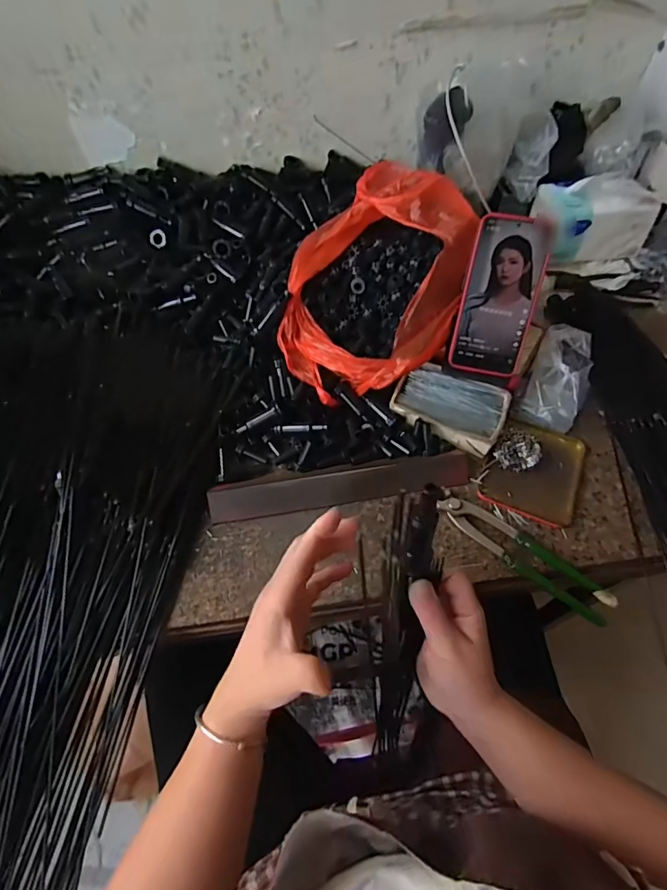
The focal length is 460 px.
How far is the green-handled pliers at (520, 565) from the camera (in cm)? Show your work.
Edge pixels: (438, 504), (604, 621)
Physical size across the line of sight ≈ 20.9 cm
Size in the image = √((604 − 438)² + (621 − 504)²) = 203 px
Distance from the camera = focal length × physical size / size in the image = 460 × 20.9 / 203 = 47.4 cm
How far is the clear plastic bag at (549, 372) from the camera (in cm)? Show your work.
Edge pixels: (581, 330), (538, 427)
Physical size across the line of sight ≈ 12.8 cm
Size in the image = √((581 − 538)² + (427 − 330)²) = 106 px
Distance from the camera = focal length × physical size / size in the image = 460 × 12.8 / 106 = 55.5 cm
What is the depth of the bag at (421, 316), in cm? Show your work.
Edge pixels: (391, 161), (330, 406)
Physical size across the line of sight ≈ 31.0 cm
Size in the image = √((391 − 330)² + (406 − 161)²) = 252 px
Distance from the camera = focal length × physical size / size in the image = 460 × 31.0 / 252 = 56.6 cm
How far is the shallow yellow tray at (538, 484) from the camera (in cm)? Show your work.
Edge pixels: (479, 484), (575, 511)
Physical size across the line of sight ≈ 11.5 cm
Size in the image = √((575 − 479)² + (511 − 484)²) = 100 px
Distance from the camera = focal length × physical size / size in the image = 460 × 11.5 / 100 = 52.9 cm
